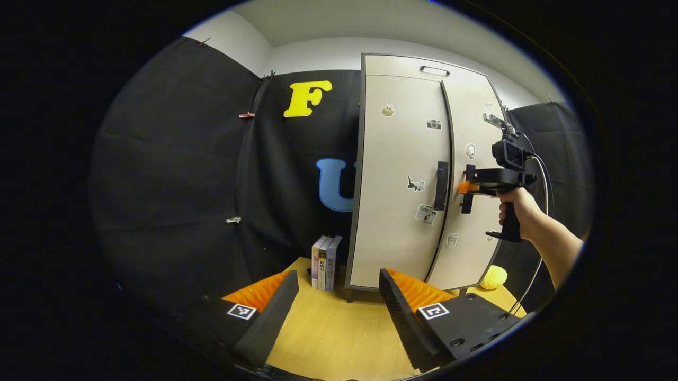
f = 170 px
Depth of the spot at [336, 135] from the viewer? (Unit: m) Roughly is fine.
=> ~0.88 m
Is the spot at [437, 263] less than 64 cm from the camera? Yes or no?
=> Yes
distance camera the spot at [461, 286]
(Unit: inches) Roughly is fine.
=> ~16 in
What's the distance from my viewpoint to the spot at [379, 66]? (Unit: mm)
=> ~429 mm
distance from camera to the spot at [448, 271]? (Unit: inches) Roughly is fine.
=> ~17 in
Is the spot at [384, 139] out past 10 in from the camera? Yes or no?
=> Yes
